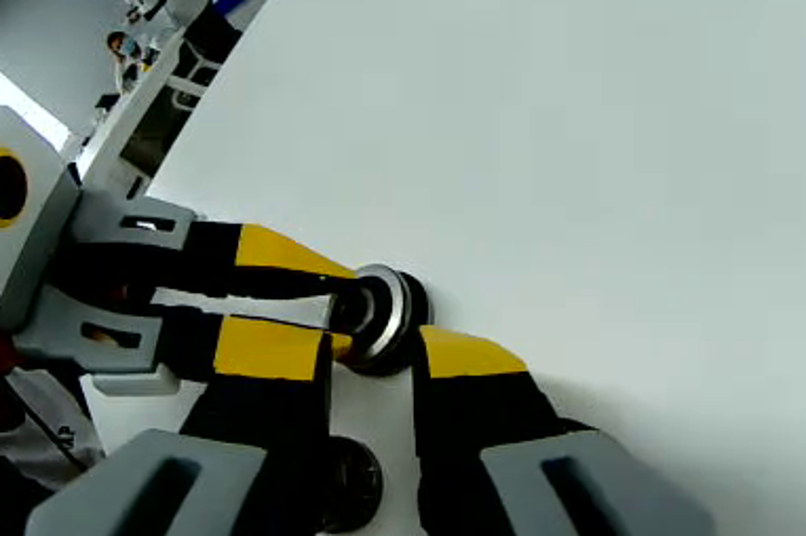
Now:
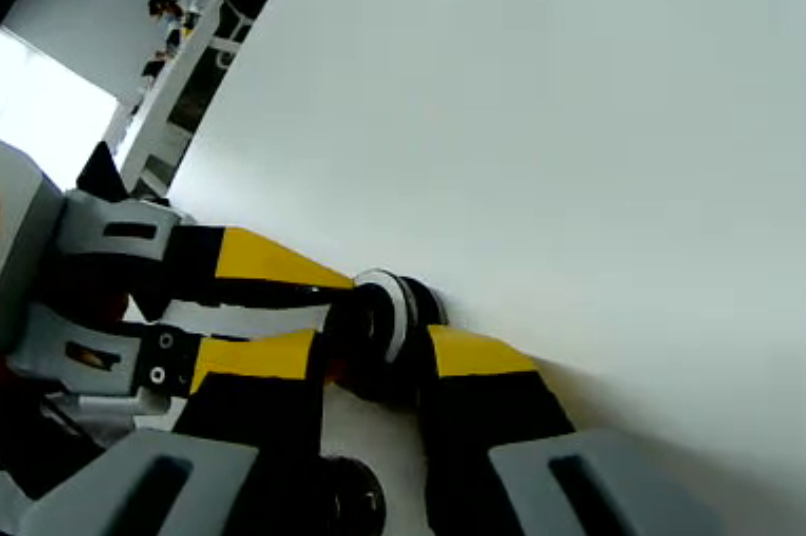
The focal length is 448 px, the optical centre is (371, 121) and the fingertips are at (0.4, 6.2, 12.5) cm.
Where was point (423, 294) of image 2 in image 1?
[417, 288]
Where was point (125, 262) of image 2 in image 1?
[143, 251]
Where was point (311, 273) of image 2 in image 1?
[319, 264]
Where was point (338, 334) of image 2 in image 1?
[340, 318]
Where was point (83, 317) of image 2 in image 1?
[99, 301]
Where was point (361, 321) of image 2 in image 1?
[361, 307]
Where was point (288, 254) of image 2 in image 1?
[298, 247]
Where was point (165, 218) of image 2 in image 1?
[183, 213]
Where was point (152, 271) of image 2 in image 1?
[171, 260]
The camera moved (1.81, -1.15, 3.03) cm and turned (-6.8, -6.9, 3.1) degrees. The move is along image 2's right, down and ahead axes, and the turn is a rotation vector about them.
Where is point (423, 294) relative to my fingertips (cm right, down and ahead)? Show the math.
Same point in image 1: (417, 288)
Lens distortion: small
Corrected for the turn = (417, 288) rotated by (6.8, 6.9, -3.1) degrees = (477, 228)
Shift in y = 228 − 294 = -66 px
Pixels from centre = 228 − 121 = 107 px
Depth = (focal length × move down − pixels from centre × move ahead) ÷ shift = (448 × (-1.15) − 107 × 3.03) ÷ (-66) = (-515.2 − 324.21) ÷ (-66) = -839.41 ÷ (-66) = 12.7 cm
Right of the camera ≈ 1.6 cm
Down from the camera ≈ 5.2 cm
From the fingertips = (right, down, depth) − fingertips = (1.6, 5.2, 12.7) − (0.4, 6.2, 12.5) = (1.2, -1.0, 0.2) cm
If I closed now, would that point be between the fingertips? yes
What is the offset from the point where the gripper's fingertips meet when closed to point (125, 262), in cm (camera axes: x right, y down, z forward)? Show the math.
Same point in image 1: (143, 251)
Lens distortion: large, but it mostly cancels out here
Corrected for the turn = (143, 251) rotated by (6.8, 6.9, -3.1) degrees = (218, 200)
Shift in x = 218 − 125 = 93 px
Pixels from centre = 218 − 371 = -153 px
Depth = (focal length × move right − pixels from centre × move ahead) ÷ shift = (448 × 1.81 − (-153) × 3.03) ÷ 93 = (810.88 − (-463.59)) ÷ 93 = 1274.47 ÷ 93 = 13.7 cm
Right of the camera ≈ -8.8 cm
Down from the camera ≈ 5.1 cm
From the fingertips = (right, down, depth) − fingertips = (-8.8, 5.1, 13.7) − (0.4, 6.2, 12.5) = (-9.2, -1.1, 1.2) cm
If I closed now, would that point be between the fingertips? no
